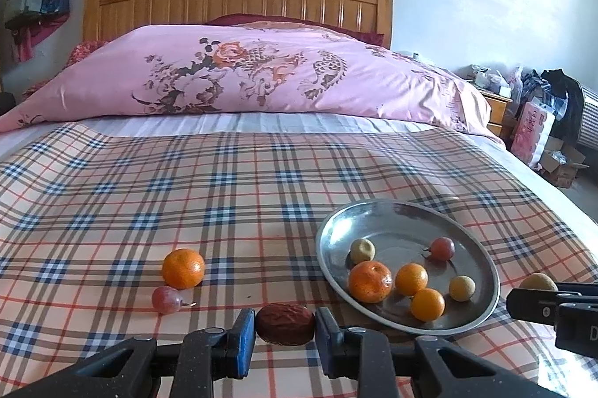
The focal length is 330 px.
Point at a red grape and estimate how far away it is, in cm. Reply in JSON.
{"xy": [168, 300], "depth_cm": 27.5}
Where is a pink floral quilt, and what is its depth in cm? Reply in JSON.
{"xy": [150, 70], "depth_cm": 72.5}
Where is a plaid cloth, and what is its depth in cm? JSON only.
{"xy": [62, 237], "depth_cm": 35.9}
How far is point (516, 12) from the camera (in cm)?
165.2
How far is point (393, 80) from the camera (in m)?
0.913
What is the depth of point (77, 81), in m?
0.685
